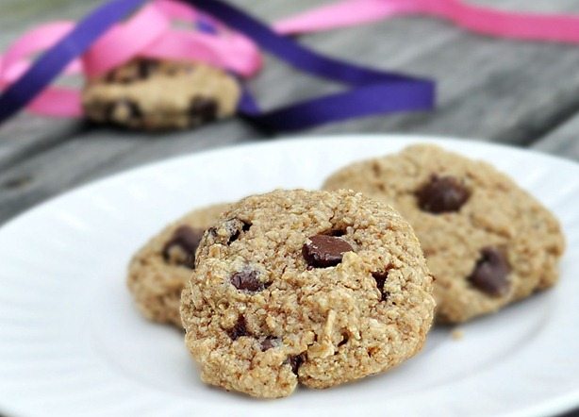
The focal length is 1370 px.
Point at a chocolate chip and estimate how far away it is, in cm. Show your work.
Location: (442, 194)
Edge pixels: (418, 198), (469, 191)
Apparent span = √((469 - 418)² + (198 - 191)²) = 51 px
Real span ≈ 1.3 cm
Distance = focal length × real span / apparent span = 1370 × 1.3 / 51 = 34.9 cm
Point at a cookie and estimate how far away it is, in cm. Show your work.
Location: (306, 293)
Edge pixels: (183, 320), (424, 267)
Apparent span = √((424 - 183)² + (320 - 267)²) = 247 px
Real span ≈ 5.5 cm
Distance = focal length × real span / apparent span = 1370 × 5.5 / 247 = 30.5 cm
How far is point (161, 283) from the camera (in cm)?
35.6
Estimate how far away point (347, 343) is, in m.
0.30
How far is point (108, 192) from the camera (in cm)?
41.2
